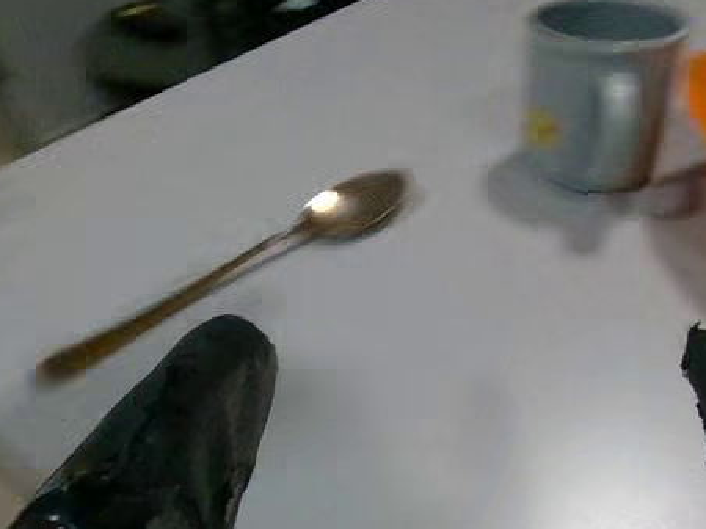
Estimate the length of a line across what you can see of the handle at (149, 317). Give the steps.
Actual size ≈ 12.8 cm
Edge pixels: (42, 375), (307, 233)
Size in the image = √((307 − 42)² + (375 − 233)²) = 301 px
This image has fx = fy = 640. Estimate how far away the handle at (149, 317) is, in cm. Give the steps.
Distance from the camera = focal length × actual size ÷ size in the image = 640 × 12.8 ÷ 301 = 27.2 cm
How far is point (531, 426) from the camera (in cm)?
22.8
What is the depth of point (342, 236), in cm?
31.6
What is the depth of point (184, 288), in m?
0.28
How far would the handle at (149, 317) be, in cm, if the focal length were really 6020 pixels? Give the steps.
Distance from the camera = focal length × actual size ÷ size in the image = 6020 × 12.8 ÷ 301 = 256.0 cm
